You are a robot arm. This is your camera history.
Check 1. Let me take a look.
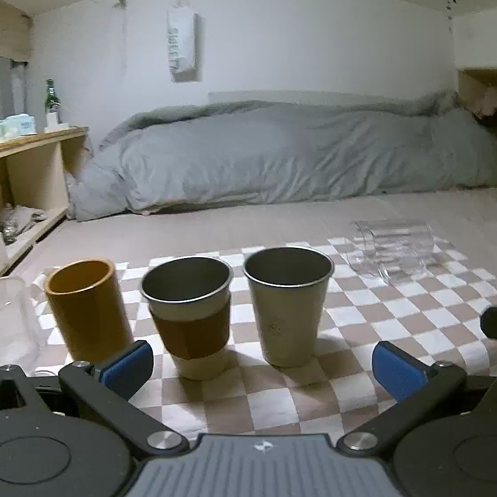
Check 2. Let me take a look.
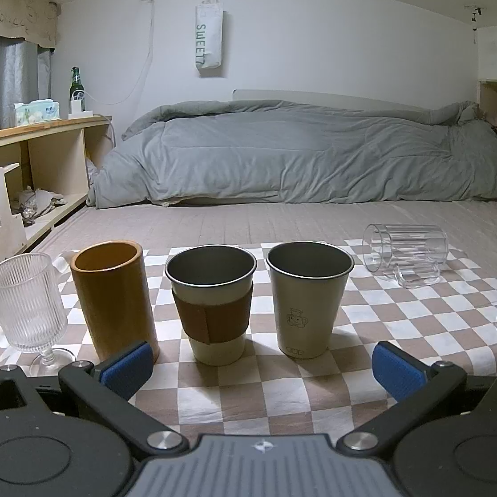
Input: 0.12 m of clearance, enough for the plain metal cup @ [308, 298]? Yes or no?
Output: yes
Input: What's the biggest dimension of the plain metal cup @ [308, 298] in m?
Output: about 0.121 m
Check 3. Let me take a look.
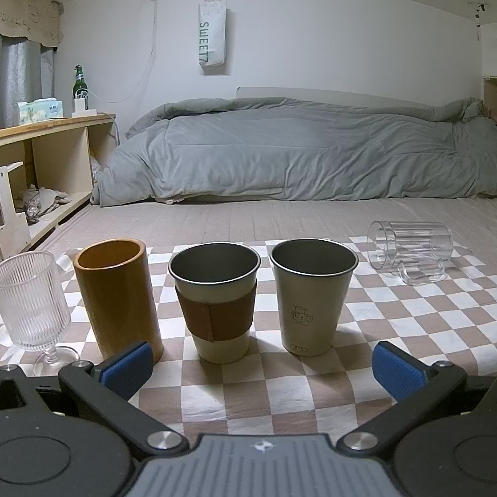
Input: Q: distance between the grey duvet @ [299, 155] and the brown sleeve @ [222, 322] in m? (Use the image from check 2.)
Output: about 0.986 m
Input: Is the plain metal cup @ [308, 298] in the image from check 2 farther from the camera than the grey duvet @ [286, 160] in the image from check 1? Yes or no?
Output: no
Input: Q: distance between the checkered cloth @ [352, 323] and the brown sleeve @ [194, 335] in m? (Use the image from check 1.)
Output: about 0.200 m
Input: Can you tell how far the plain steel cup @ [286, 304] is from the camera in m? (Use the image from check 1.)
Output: about 0.284 m
